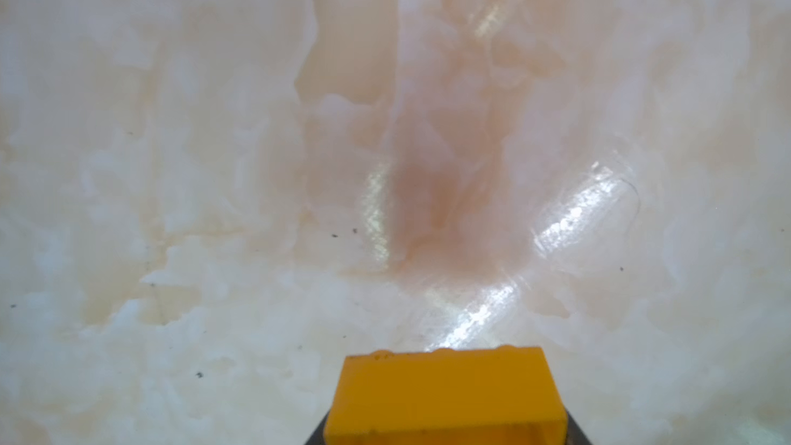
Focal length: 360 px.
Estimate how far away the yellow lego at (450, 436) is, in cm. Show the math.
Actual size ≈ 4.5 cm
Edges: (325, 440), (565, 434)
Apparent size = √((565 − 325)² + (440 − 434)²) = 240 px
Depth = focal length × actual size / apparent size = 360 × 4.5 / 240 = 6.8 cm
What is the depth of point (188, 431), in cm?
15.4
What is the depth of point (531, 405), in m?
0.070
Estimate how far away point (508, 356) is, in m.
0.079
